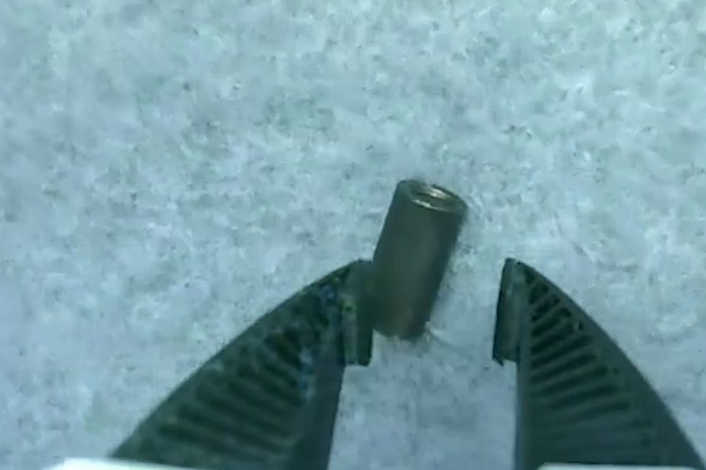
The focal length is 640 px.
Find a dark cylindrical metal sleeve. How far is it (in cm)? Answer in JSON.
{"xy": [418, 255], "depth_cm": 14.8}
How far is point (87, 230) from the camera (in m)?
0.18
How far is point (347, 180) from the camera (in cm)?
16.3
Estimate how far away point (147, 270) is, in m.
0.18
